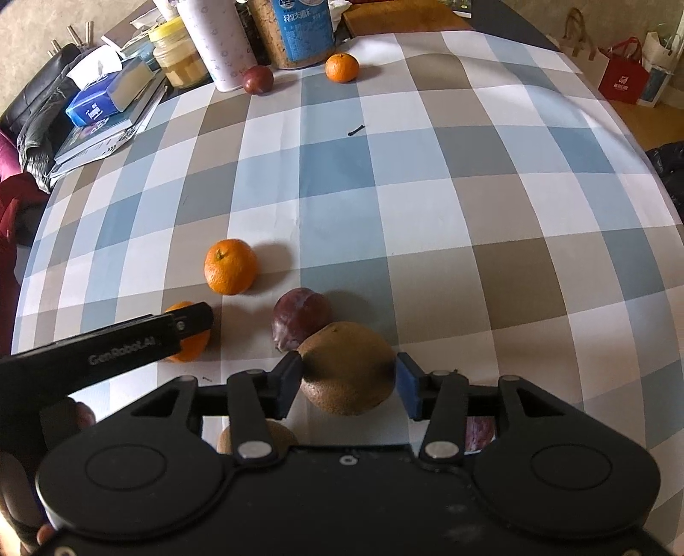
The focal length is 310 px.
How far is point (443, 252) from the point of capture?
0.730ft

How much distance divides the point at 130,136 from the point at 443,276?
0.46 metres

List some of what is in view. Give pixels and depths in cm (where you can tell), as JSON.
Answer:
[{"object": "brown kiwi", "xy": [347, 367], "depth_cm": 12.9}, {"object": "plum", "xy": [301, 316], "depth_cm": 18.7}, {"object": "red bag", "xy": [622, 81]}, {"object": "purple fruit", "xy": [480, 432], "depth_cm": 14.2}]

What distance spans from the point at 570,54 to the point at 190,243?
6.270 feet

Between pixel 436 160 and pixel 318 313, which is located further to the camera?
pixel 436 160

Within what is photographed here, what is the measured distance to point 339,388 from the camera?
0.13 metres

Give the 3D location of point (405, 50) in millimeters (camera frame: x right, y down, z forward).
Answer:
(67, -277, 308)

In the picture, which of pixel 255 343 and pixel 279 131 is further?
pixel 279 131

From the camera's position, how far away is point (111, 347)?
0.340ft

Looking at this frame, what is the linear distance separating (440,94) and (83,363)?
36.5 cm

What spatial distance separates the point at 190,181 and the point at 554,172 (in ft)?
1.16

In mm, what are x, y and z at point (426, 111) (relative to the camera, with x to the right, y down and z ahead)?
(75, -168, 279)

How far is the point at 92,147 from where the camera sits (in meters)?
0.37

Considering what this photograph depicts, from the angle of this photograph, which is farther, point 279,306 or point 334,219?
point 334,219

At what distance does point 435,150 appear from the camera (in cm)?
25.8

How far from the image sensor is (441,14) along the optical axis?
34.2 cm

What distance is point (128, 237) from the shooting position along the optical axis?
276 millimetres

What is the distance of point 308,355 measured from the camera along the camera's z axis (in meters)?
0.14
